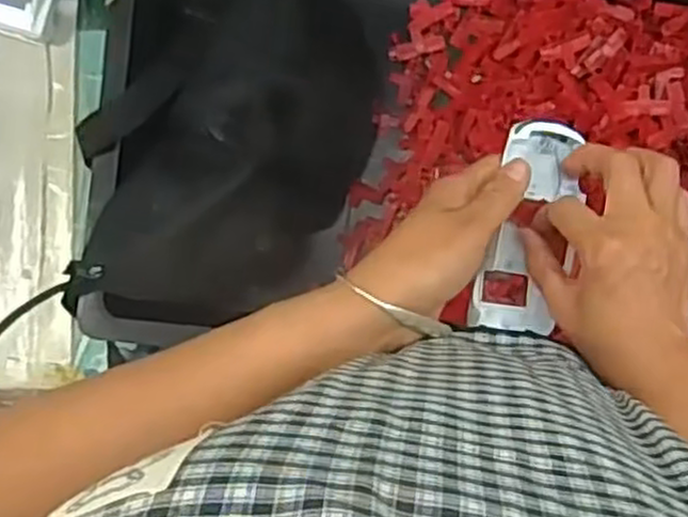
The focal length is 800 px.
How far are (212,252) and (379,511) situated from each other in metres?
0.408

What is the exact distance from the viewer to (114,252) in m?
0.601

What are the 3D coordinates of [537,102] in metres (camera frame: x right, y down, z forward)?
(0.149, -0.119, 0.602)

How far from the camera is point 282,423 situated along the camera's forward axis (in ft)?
0.888

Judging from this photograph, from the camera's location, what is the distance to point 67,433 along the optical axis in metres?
0.382

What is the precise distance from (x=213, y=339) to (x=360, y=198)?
0.286 m

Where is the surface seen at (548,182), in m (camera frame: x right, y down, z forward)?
(0.124, -0.046, 0.471)

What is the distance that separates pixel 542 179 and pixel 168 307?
0.294m

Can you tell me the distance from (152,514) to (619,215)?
289 millimetres

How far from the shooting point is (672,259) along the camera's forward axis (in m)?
0.407

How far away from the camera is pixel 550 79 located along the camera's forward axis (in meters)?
0.590

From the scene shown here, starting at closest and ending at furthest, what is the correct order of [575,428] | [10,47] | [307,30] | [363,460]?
[363,460] → [575,428] → [307,30] → [10,47]

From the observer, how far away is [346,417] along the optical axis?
0.283 metres

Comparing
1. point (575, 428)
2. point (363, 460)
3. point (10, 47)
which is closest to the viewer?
point (363, 460)

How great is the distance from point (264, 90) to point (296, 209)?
8.8 centimetres

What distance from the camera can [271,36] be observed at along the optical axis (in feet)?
1.886

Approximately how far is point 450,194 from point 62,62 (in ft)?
1.345

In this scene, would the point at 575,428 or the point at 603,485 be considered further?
the point at 575,428

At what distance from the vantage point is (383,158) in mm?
661

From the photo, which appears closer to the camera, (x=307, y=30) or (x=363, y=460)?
(x=363, y=460)

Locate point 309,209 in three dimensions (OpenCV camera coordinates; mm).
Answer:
(-20, -35, 612)

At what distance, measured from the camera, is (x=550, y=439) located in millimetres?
287

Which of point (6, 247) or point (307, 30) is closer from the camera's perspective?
point (307, 30)
